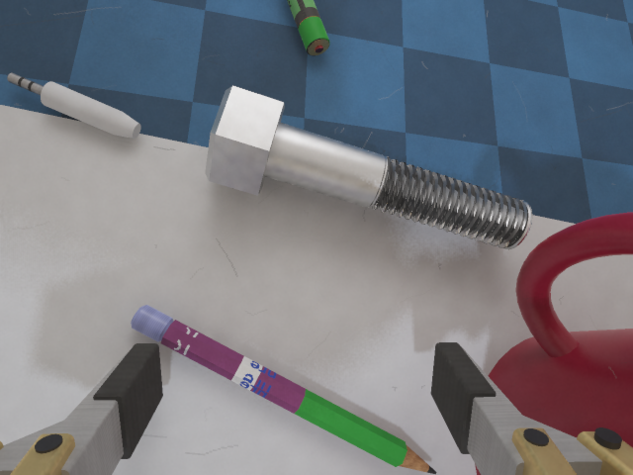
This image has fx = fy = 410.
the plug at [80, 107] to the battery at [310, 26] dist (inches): 4
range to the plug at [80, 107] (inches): 5
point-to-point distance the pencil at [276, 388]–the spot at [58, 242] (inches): 3
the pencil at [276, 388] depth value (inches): 5
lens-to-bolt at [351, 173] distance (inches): 5
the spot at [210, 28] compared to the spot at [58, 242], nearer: spot at [58, 242]
